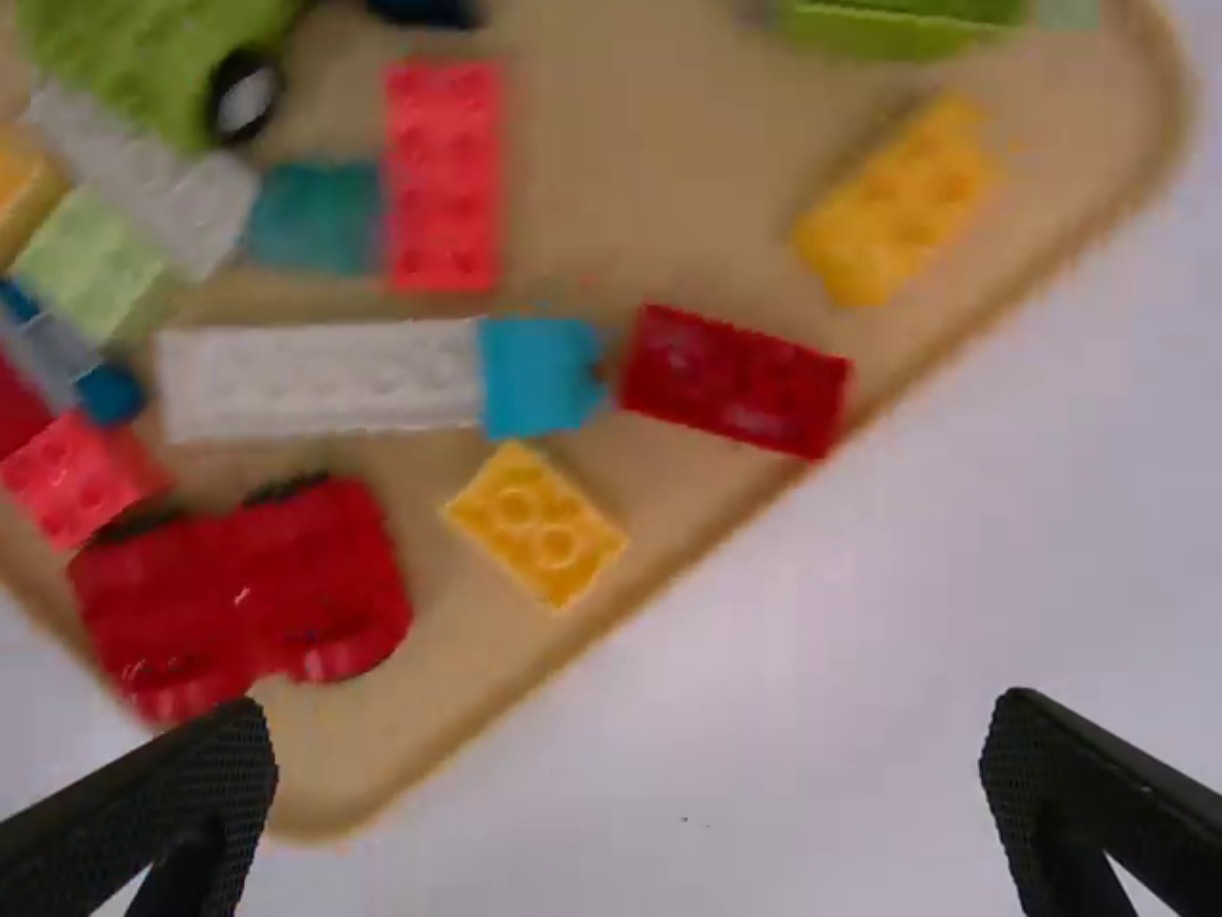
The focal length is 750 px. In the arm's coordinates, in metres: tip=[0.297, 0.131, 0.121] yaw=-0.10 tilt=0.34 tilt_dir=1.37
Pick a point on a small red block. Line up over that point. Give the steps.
Small red block: at (79, 472)
Where the gripper would land: (615, 525)
Gap right in the picture ≈ -0.160 m
Gap up in the picture ≈ 0.019 m
Picture right, in the arm's axes = (cos(yaw), sin(yaw)) = (cos(-0.10), sin(-0.10)) = (0.995, -0.100)
Picture up, in the arm's axes = (-sin(yaw), cos(yaw)) = (0.100, 0.995)
Move = gap right × picture right + gap up × picture up = -0.160 × (0.995, -0.100) + 0.019 × (0.100, 0.995) = (-0.157, 0.035) m
New position = tip + move = (0.297, 0.131) + (-0.157, 0.035) = (0.140, 0.166) m
Length of the move = √((-0.157)² + 0.035²) = 0.161 m
Already lined up (within 0.02 m)? 0.161 ≥ 0.02, so no
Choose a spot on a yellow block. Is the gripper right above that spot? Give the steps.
Yellow block: at (520, 511)
Where the gripper would land: (615, 525)
Gap right in the picture ≈ -0.029 m
Gap up in the picture ≈ 0.005 m
Picture right, in the arm's axes = (cos(yaw), sin(yaw)) = (cos(-0.10), sin(-0.10)) = (0.995, -0.100)
Picture up, in the arm's axes = (-sin(yaw), cos(yaw)) = (0.100, 0.995)
Move = gap right × picture right + gap up × picture up = -0.029 × (0.995, -0.100) + 0.005 × (0.100, 0.995) = (-0.028, 0.008) m
New position = tip + move = (0.297, 0.131) + (-0.028, 0.008) = (0.269, 0.139) m
Length of the move = √((-0.028)² + 0.008²) = 0.029 m
Lined up (within 0.02 m)? 0.029 ≥ 0.02, so no
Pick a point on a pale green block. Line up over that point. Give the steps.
Pale green block: at (86, 266)
Where the gripper would land: (615, 525)
Gap right in the picture ≈ -0.153 m
Gap up in the picture ≈ 0.079 m
Picture right, in the arm's axes = (cos(yaw), sin(yaw)) = (cos(-0.10), sin(-0.10)) = (0.995, -0.100)
Picture up, in the arm's axes = (-sin(yaw), cos(yaw)) = (0.100, 0.995)
Move = gap right × picture right + gap up × picture up = -0.153 × (0.995, -0.100) + 0.079 × (0.100, 0.995) = (-0.144, 0.094) m
New position = tip + move = (0.297, 0.131) + (-0.144, 0.094) = (0.153, 0.225) m
Length of the move = √((-0.144)² + 0.094²) = 0.172 m
Already lined up (within 0.02 m)? 0.172 ≥ 0.02, so no
